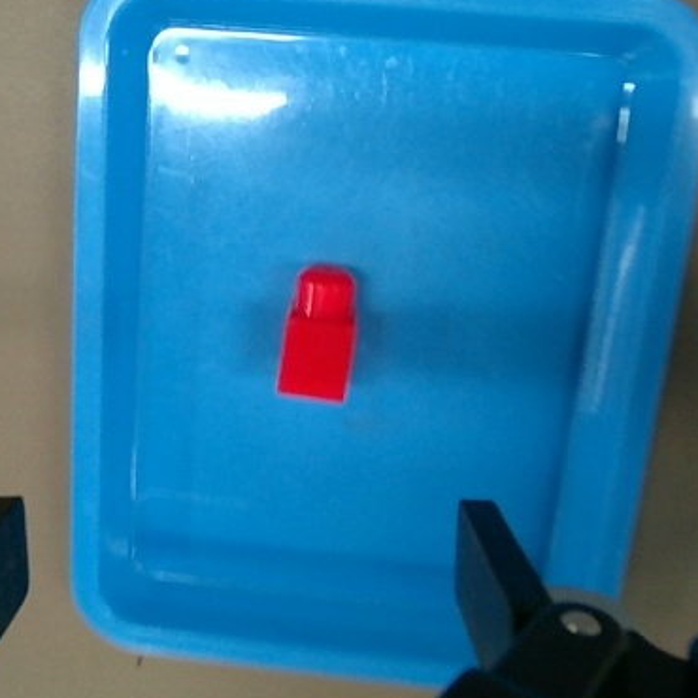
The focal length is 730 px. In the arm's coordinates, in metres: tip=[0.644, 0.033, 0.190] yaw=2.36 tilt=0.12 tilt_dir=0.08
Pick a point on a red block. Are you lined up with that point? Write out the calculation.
Red block: pixel (319, 336)
Where the gripper would land: (291, 342)
Error right in the image ~ 0.013 m
Error up in the image ~ 0.003 m
Image right, in the arm's axes = (cos(yaw), sin(yaw)) = (cos(2.36), sin(2.36)) = (-0.710, 0.704)
Image up, in the arm's axes = (-sin(yaw), cos(yaw)) = (-0.704, -0.710)
Move = error right * image right + error up * image up = 0.013 * (-0.710, 0.704) + 0.003 * (-0.704, -0.710) = (-0.011, 0.007) m
Target = tip + move = (0.644, 0.033) + (-0.011, 0.007) = (0.633, 0.040) m
Distance to move = sqrt((-0.011)**2 + 0.007**2) = 0.013 m
Lined up (within 0.02 m)? 0.013 < 0.02, so yes
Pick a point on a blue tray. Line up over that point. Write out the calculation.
Blue tray: pixel (102, 278)
Where the gripper would land: (291, 342)
Error right in the image ~ -0.085 m
Error up in the image ~ 0.029 m
Image right, in the arm's axes = (cos(yaw), sin(yaw)) = (cos(2.36), sin(2.36)) = (-0.710, 0.704)
Image up, in the arm's axes = (-sin(yaw), cos(yaw)) = (-0.704, -0.710)
Move = error right * image right + error up * image up = -0.085 * (-0.710, 0.704) + 0.029 * (-0.704, -0.710) = (0.040, -0.080) m
Target = tip + move = (0.644, 0.033) + (0.040, -0.080) = (0.684, -0.047) m
Distance to move = sqrt(0.040**2 + (-0.080)**2) = 0.089 m
Already lined up (within 0.02 m)? 0.089 >= 0.02, so no
